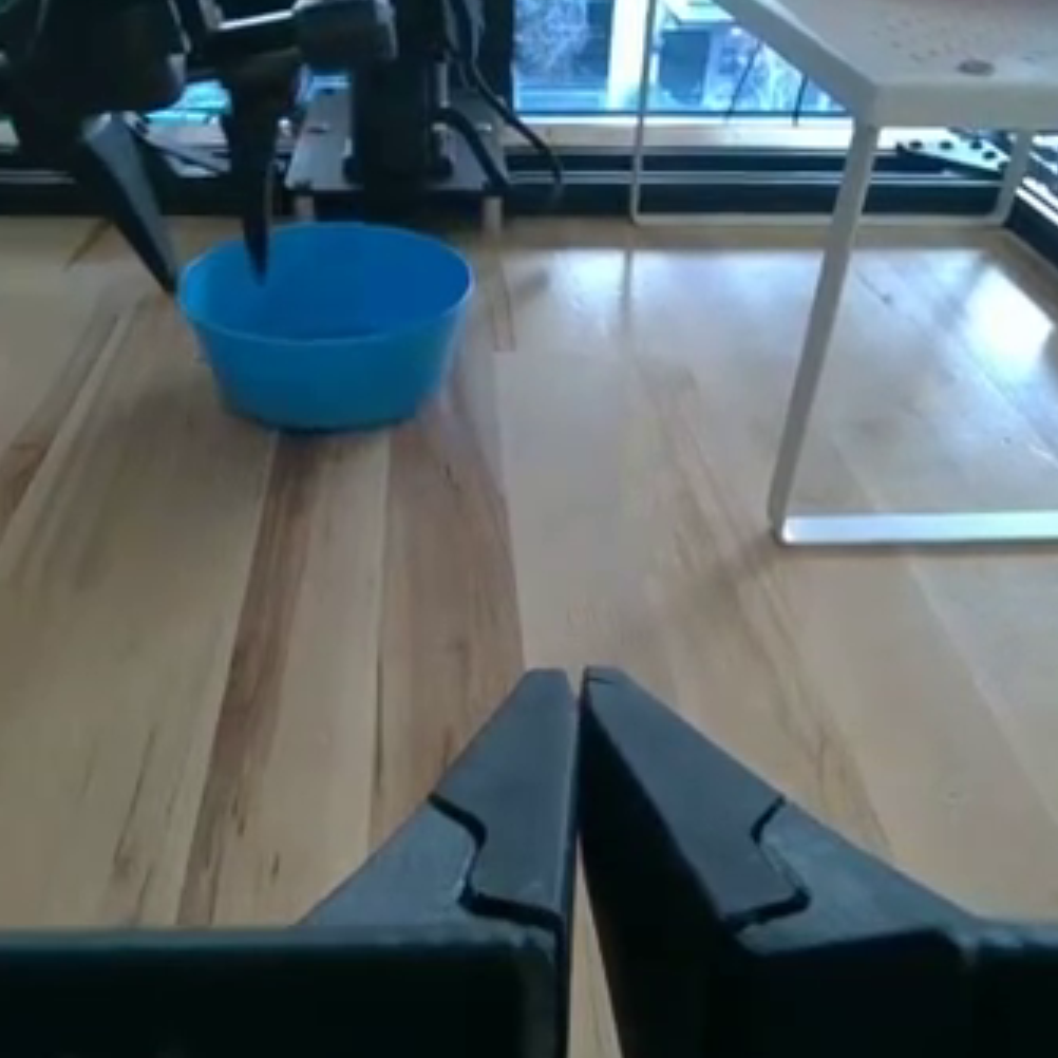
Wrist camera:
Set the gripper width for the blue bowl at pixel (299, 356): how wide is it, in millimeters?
100 millimeters
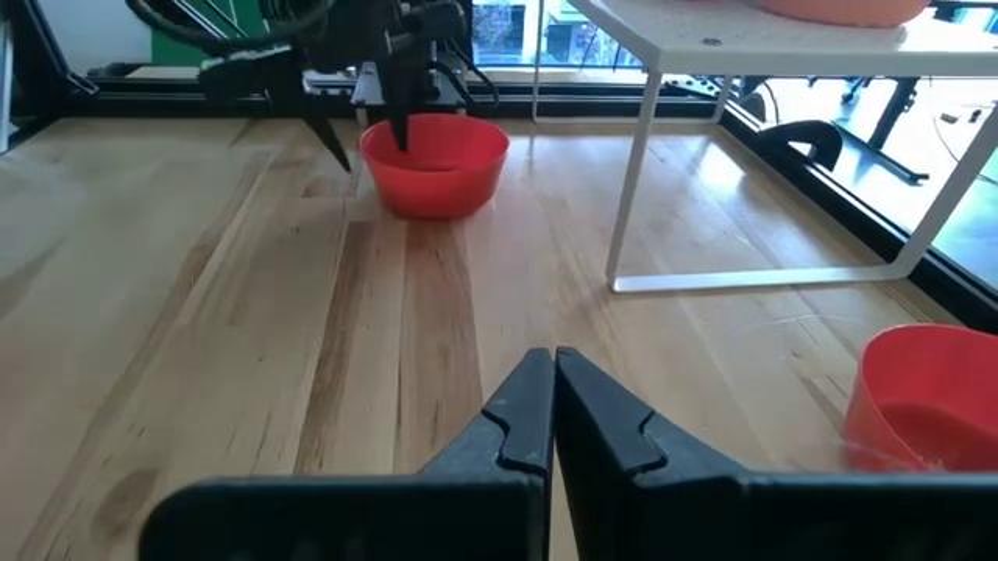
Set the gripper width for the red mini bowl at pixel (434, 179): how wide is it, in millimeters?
97 millimeters
